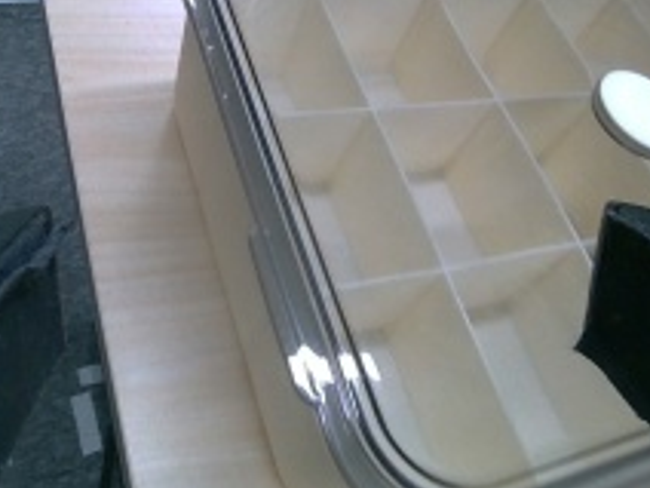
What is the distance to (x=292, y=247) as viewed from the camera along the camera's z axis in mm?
160

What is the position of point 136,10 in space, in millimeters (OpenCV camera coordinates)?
(-85, -105, 286)

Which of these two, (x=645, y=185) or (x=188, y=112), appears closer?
(x=188, y=112)

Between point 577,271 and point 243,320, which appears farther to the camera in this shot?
point 577,271

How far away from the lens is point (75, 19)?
0.271m

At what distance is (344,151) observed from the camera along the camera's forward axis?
0.252m

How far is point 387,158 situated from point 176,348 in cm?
9.6

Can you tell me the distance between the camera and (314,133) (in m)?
0.235

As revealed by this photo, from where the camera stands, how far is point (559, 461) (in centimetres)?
15.7

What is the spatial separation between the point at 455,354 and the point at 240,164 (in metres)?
0.092

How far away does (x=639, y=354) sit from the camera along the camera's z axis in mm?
90

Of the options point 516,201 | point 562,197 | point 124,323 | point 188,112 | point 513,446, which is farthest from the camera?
point 562,197

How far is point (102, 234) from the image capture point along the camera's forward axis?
0.754ft

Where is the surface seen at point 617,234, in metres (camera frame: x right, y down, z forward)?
(0.039, -0.001, 0.092)

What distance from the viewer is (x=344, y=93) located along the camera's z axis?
24.7 cm

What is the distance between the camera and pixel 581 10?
1.114 ft

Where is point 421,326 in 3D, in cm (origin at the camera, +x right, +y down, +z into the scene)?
(3.1, 2.7, 22.5)

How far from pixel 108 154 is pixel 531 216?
16.1cm

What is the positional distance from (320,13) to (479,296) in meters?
0.123

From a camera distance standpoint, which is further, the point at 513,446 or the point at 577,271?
the point at 577,271

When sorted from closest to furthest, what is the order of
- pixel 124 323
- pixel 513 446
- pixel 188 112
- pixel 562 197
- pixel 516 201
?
pixel 513 446
pixel 124 323
pixel 188 112
pixel 516 201
pixel 562 197

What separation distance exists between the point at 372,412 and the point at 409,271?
87 millimetres

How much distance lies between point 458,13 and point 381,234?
0.127m
